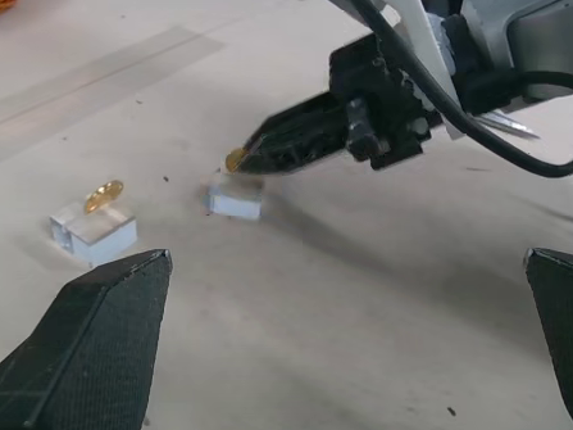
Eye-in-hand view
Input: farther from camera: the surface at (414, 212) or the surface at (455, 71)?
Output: surface at (414, 212)
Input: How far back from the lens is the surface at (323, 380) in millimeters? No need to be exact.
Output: 218
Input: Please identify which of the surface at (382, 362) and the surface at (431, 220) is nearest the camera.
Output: surface at (382, 362)
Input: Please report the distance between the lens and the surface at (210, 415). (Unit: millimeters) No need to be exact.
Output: 199
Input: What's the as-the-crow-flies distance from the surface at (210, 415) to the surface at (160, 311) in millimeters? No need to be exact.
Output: 119
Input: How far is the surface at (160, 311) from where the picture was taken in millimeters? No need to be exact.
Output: 97
